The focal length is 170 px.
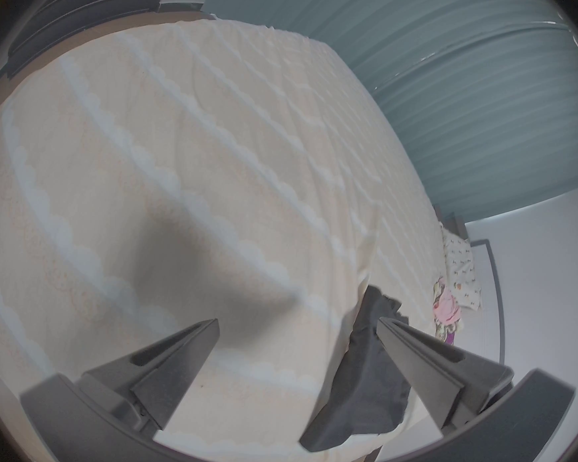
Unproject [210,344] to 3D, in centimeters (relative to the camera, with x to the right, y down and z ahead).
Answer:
(-4.3, 6.1, 7.8)

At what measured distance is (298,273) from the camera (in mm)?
162

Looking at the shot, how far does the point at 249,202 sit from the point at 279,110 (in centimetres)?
15.6

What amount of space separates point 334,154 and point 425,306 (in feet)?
1.850

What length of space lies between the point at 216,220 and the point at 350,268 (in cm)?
16.8

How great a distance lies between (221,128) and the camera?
0.150m

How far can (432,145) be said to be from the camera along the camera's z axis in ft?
3.538

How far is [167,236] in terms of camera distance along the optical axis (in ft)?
0.337

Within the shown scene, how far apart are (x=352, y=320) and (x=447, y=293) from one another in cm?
74.3

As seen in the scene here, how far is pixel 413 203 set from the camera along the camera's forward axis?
61.0 cm

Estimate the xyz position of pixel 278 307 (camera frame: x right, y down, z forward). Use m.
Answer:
(-0.010, 0.065, 0.139)

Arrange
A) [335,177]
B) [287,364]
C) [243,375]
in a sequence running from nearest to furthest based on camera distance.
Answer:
[243,375], [287,364], [335,177]

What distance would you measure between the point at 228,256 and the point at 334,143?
0.260m

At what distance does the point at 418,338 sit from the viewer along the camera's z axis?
0.184 ft

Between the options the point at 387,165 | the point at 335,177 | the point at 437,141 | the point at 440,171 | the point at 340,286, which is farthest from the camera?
the point at 440,171

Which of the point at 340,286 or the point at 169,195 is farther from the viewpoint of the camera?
the point at 340,286

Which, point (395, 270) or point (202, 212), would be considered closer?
point (202, 212)

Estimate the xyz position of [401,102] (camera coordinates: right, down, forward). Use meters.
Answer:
(0.832, -0.979, 0.969)

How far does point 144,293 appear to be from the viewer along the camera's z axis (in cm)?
8.5

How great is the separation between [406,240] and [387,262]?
185mm

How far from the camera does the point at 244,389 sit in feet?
0.329

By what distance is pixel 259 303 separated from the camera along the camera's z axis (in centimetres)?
13.0

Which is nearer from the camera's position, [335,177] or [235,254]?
[235,254]
